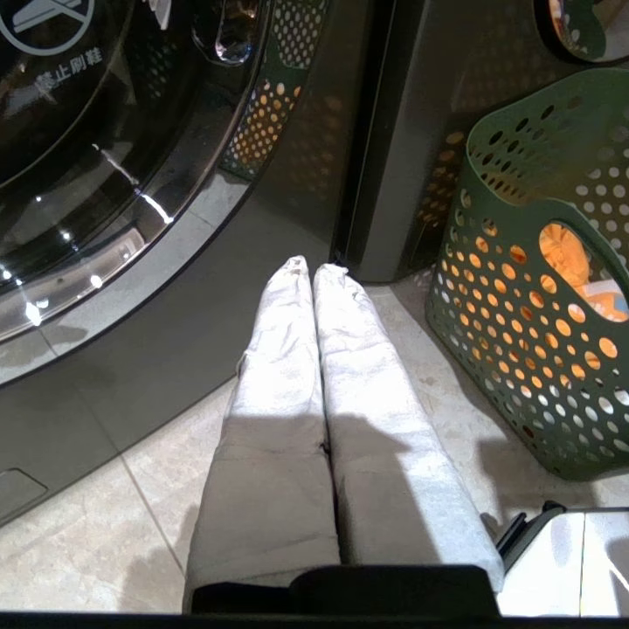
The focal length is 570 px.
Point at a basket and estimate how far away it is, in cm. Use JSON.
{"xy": [574, 385], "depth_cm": 56.5}
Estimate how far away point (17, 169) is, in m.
0.351
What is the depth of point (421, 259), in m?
0.836
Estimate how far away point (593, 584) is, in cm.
44.2
